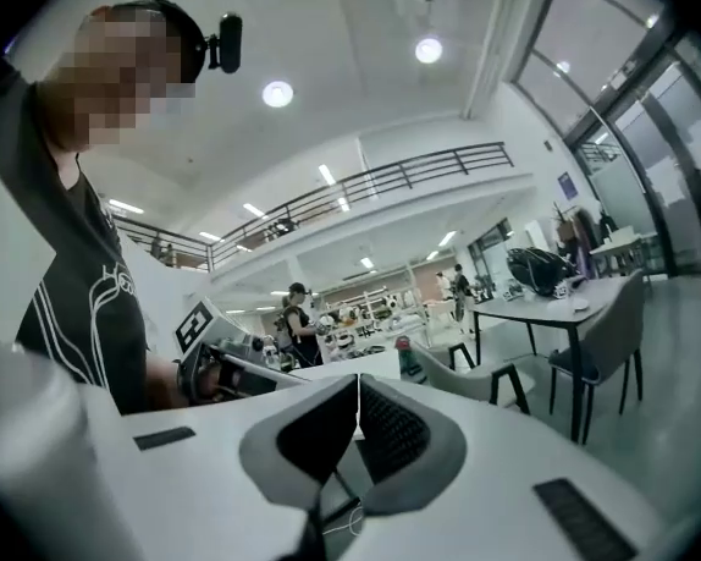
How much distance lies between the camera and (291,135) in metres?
3.727

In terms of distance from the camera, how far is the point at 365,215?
329.6cm

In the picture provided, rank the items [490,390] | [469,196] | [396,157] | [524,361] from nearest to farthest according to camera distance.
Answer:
[490,390] < [524,361] < [469,196] < [396,157]

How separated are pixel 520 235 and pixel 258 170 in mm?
6466

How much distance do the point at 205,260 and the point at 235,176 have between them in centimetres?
233.9

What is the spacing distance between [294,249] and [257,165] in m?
2.671

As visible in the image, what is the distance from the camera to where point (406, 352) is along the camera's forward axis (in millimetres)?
2333

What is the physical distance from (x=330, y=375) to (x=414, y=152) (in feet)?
14.752

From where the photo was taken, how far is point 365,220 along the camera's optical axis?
10.887ft

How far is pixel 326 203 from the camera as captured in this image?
374.8 centimetres

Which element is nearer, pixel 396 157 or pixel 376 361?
pixel 376 361

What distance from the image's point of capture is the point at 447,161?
3265 mm

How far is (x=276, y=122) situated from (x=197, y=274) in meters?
4.124

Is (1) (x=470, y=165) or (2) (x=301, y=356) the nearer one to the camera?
(2) (x=301, y=356)

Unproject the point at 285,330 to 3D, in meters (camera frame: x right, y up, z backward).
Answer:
(-0.693, -0.525, -1.864)

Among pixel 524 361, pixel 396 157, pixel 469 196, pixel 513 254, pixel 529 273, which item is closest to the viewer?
pixel 529 273

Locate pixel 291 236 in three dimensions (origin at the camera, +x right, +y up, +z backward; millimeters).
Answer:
(-1166, 866, -3523)

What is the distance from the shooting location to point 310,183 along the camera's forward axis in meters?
5.767

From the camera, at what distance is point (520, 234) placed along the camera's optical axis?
3189 mm

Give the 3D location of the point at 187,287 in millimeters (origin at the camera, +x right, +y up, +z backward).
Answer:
(-4224, -153, -3940)

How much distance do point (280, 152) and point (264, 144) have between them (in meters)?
0.474

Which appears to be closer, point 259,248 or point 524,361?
point 524,361

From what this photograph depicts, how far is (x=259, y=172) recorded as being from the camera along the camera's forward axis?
4.104m
